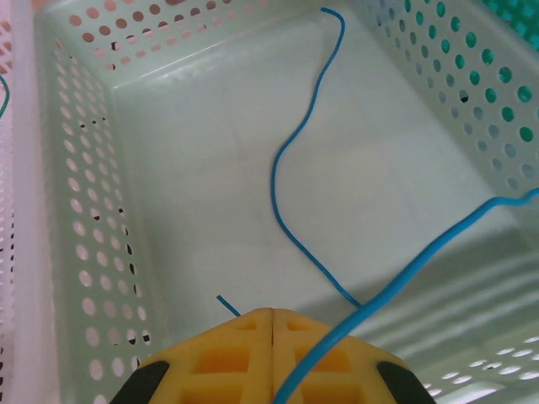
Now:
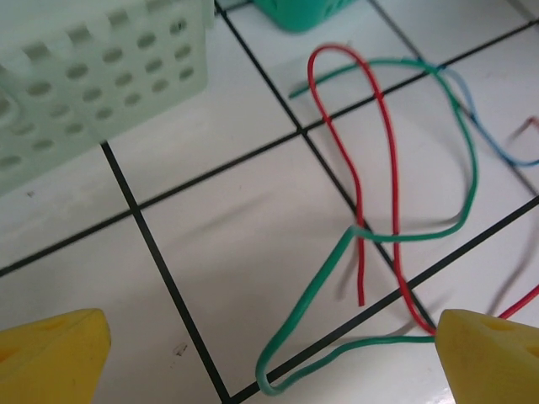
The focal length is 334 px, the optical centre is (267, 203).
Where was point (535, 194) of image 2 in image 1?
out of view
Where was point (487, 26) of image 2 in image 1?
out of view
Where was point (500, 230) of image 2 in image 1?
out of view
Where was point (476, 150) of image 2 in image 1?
out of view
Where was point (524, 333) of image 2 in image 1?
on the gripper
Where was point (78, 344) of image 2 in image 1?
on the gripper
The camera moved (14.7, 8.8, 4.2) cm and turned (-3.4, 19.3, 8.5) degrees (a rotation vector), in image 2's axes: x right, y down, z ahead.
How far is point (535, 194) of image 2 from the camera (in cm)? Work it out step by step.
Same point in image 1: out of view, so can't triangulate
Depth ≈ 18.9 cm
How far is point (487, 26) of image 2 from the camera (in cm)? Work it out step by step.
Same point in image 1: out of view, so can't triangulate
Depth ≈ 23.1 cm
